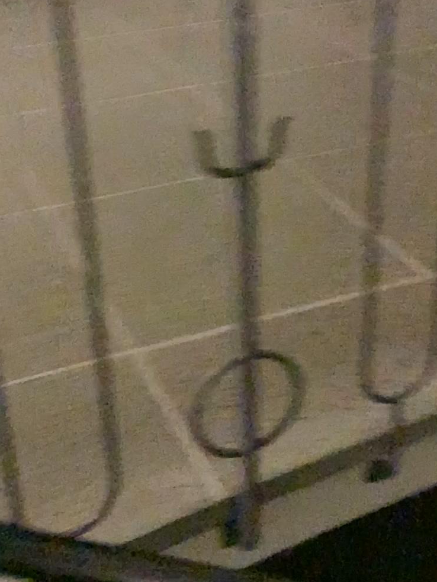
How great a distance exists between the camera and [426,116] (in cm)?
282

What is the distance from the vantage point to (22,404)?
165 centimetres

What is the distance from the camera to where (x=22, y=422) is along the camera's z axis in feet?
5.29

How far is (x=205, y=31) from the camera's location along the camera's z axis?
11.5 ft
